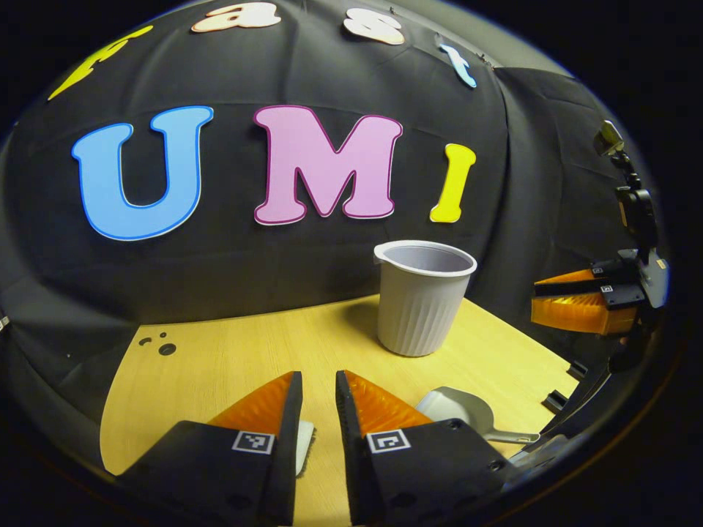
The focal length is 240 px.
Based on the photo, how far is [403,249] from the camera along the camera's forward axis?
0.585 meters

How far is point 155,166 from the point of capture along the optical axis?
1.034 ft

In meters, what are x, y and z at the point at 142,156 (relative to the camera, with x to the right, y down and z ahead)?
(-0.414, -0.263, 0.287)

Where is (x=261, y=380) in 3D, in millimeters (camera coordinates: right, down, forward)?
(-179, 284, 410)

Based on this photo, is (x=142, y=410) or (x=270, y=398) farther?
(x=142, y=410)

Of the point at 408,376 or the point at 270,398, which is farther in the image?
the point at 408,376

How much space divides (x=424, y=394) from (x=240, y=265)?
53.5cm

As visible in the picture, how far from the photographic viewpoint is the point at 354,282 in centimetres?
69.3

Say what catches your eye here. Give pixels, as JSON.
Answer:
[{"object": "grey dustpan", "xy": [459, 411]}]

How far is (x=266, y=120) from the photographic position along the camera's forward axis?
0.379 meters

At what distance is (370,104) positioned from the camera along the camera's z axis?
440mm

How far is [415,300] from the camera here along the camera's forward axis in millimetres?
451

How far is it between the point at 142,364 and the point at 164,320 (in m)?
0.172

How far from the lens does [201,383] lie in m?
0.364

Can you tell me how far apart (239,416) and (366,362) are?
17.72 inches

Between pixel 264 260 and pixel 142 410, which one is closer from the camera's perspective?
pixel 142 410

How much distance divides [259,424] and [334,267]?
56.2cm

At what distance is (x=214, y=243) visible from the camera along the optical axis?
0.462 m
